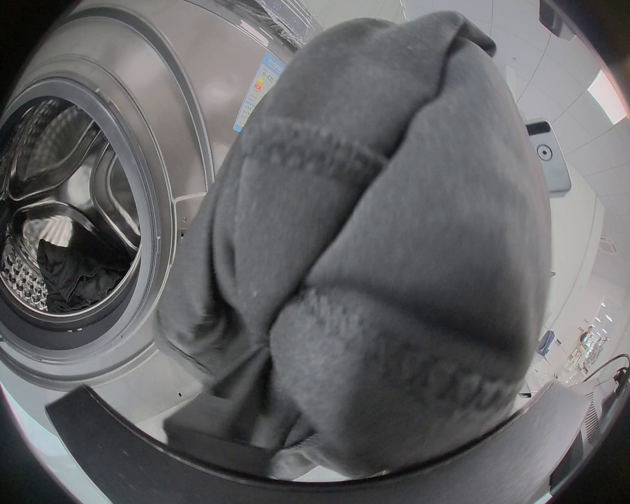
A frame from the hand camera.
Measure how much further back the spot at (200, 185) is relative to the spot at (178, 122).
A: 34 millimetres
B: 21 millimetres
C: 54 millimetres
C
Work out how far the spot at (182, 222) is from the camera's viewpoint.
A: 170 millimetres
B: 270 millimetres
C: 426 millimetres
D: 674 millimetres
A
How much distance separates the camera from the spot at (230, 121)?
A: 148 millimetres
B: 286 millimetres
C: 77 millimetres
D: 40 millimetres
A
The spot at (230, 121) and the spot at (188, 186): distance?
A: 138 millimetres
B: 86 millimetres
B
